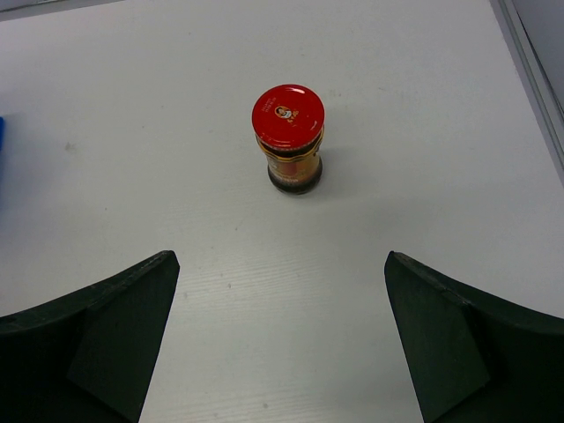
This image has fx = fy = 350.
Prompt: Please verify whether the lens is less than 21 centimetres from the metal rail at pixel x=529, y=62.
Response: No

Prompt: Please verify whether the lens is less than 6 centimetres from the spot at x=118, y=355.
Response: No

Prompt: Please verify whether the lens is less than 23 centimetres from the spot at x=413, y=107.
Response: No

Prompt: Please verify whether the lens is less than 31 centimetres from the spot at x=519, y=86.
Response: No

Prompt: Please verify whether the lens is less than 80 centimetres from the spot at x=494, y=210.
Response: Yes

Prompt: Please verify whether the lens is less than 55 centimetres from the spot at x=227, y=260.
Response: Yes

